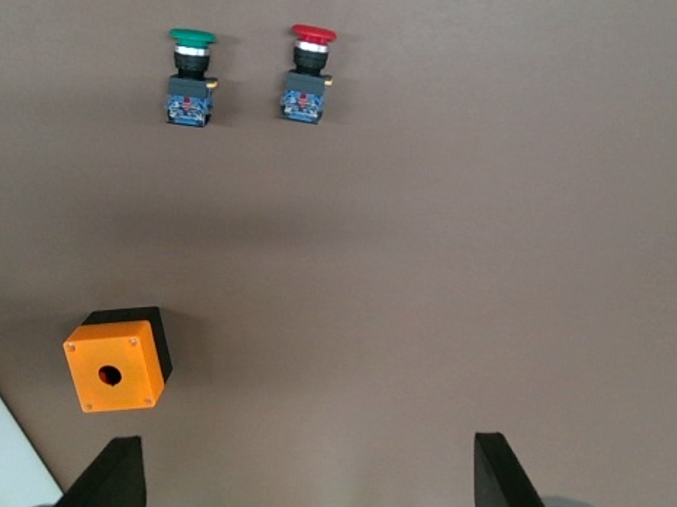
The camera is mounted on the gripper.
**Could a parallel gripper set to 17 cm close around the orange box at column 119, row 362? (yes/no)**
yes

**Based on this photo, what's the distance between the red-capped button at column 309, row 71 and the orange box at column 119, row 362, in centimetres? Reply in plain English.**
As the crow flies, the red-capped button at column 309, row 71 to the orange box at column 119, row 362 is 31.9 cm.

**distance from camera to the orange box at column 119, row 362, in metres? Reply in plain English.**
Looking through the camera, the orange box at column 119, row 362 is about 0.522 m away.

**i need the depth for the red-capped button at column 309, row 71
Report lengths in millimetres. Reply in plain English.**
In this image, the depth of the red-capped button at column 309, row 71 is roughly 481 mm.

